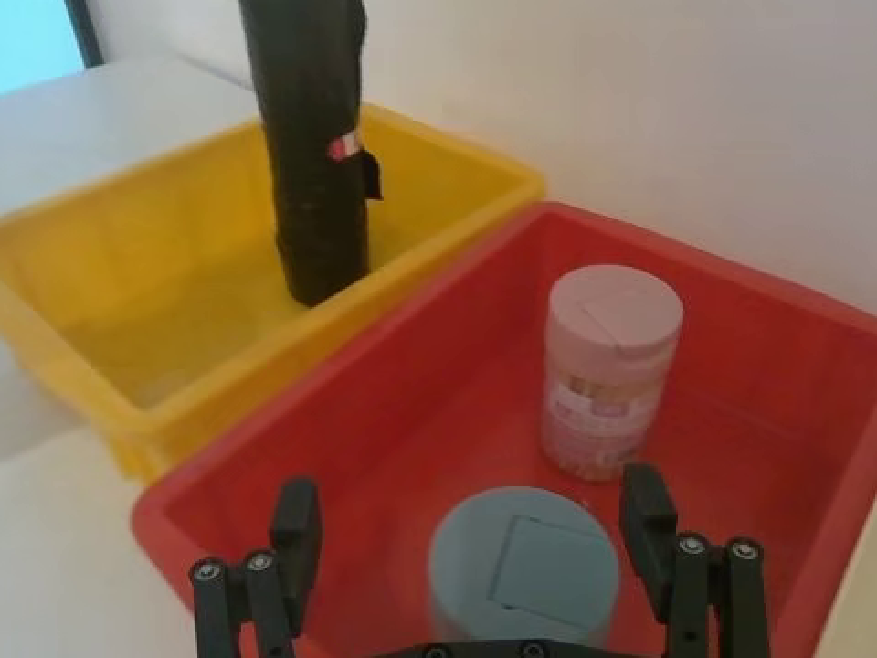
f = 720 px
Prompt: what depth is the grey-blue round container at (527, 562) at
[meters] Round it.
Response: 0.19 meters or so.

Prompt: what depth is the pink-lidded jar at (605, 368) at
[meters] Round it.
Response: 0.26 meters or so.

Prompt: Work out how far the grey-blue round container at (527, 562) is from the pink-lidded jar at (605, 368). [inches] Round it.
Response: approx 4 inches

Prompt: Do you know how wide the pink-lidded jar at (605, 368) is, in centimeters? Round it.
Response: Roughly 5 centimeters.

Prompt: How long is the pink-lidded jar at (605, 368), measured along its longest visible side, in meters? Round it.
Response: My estimate is 0.09 meters.

